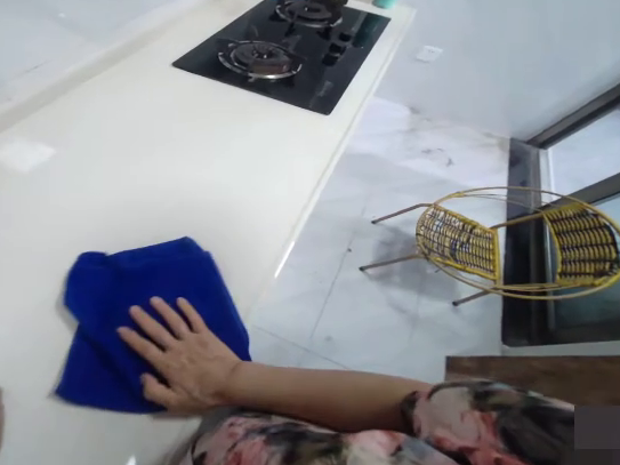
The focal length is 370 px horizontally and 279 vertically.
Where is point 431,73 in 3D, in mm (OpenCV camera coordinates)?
(643, -1110, 1978)

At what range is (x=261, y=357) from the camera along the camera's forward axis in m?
1.309

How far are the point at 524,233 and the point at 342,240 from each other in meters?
0.901

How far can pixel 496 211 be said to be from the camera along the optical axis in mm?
2045

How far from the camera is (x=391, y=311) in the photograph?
4.984ft

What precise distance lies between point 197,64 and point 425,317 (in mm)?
1356

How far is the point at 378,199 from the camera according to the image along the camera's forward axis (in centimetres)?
183.6

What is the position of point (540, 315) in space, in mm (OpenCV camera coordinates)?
(841, 383, 1784)

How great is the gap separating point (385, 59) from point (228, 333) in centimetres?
101.0

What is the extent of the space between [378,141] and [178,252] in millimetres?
1737

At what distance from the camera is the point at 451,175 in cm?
207.7

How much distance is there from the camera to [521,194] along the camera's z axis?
2119 millimetres

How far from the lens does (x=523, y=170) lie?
226.7 centimetres

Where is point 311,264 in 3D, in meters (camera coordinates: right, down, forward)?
(-0.008, 0.154, 1.535)

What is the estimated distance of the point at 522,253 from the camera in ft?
6.406

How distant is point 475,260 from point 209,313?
120.4cm

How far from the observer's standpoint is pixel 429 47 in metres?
1.820
